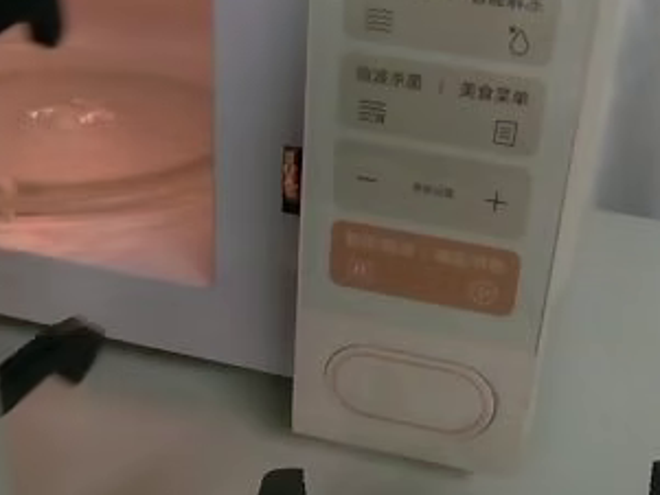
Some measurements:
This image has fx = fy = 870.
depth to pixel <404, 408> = 29.0 cm.
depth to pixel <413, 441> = 29.6 cm.
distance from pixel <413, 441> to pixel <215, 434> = 7.6 cm.
